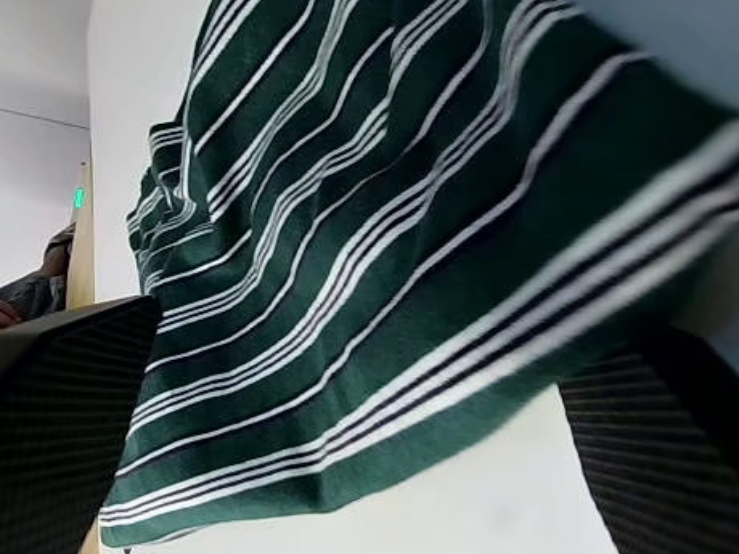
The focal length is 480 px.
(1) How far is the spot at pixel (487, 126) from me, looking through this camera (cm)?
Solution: approx. 11.6 centimeters
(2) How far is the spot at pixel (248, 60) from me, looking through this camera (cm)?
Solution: approx. 20.3 centimeters
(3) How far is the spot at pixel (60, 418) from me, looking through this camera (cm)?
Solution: approx. 6.6 centimeters
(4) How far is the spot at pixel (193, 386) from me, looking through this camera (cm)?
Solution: approx. 20.2 centimeters
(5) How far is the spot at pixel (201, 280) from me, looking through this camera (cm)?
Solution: approx. 22.6 centimeters
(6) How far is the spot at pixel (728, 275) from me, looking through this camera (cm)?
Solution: approx. 8.1 centimeters
